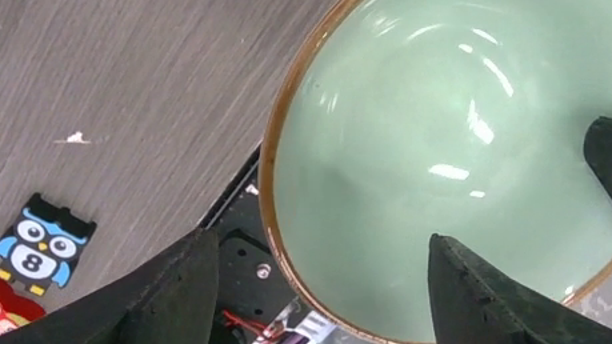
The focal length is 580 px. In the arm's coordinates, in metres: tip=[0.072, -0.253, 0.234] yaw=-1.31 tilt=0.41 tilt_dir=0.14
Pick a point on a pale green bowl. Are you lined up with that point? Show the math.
Pale green bowl: at (508, 38)
Spot straight below the gripper: (319, 216)
Offset right in the picture ≈ 0.054 m
Offset up in the picture ≈ 0.044 m
Picture right, in the arm's axes = (cos(yaw), sin(yaw)) = (cos(-1.31), sin(-1.31)) = (0.258, -0.966)
Picture up, in the arm's axes = (-sin(yaw), cos(yaw)) = (0.966, 0.258)
Move = offset right × picture right + offset up × picture up = 0.054 × (0.258, -0.966) + 0.044 × (0.966, 0.258) = (0.056, -0.041) m
New position = tip + move = (0.072, -0.253) + (0.056, -0.041) = (0.128, -0.294) m
Length of the move = √(0.056² + (-0.041)²) = 0.069 m
Lined up (within 0.02 m)? 0.069 ≥ 0.02, so no
